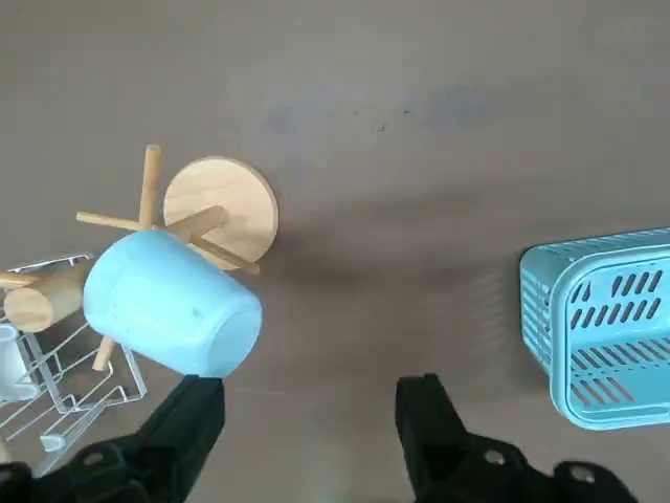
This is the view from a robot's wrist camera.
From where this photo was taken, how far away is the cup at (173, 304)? 22.4 cm.
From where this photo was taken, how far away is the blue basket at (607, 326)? 57.7 cm.
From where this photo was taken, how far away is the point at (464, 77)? 49.8 cm.
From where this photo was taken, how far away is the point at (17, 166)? 52.9 cm.
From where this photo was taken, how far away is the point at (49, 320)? 21.0 cm.
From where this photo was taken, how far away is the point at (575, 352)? 56.5 cm.
